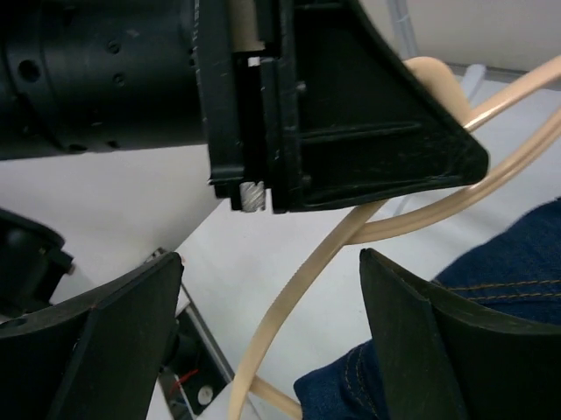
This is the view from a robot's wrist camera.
Which of these two is further from the camera: pixel (458, 339), pixel (65, 303)? Tell me briefly.
When pixel (458, 339) and pixel (65, 303) are compared by camera distance, the farther is pixel (65, 303).

Depth reading at pixel (300, 242)? Tell me briefly.
Along the camera's viewing axis, pixel (300, 242) is 0.653 meters out.

Which is further off, pixel (271, 78) or pixel (62, 389)? Tell me briefly.
Of the pair pixel (271, 78) and pixel (62, 389), the one farther out is pixel (271, 78).

Depth comparison between pixel (46, 114) and pixel (44, 306): which is farther? Tell me briefly.
Between pixel (44, 306) and pixel (46, 114), the one that lies farther from the camera is pixel (44, 306).

Tell me how far it is between pixel (44, 306) and pixel (65, 303). Tell me briefly.
Measured point to point, pixel (44, 306) and pixel (65, 303) are 0.337 meters apart.

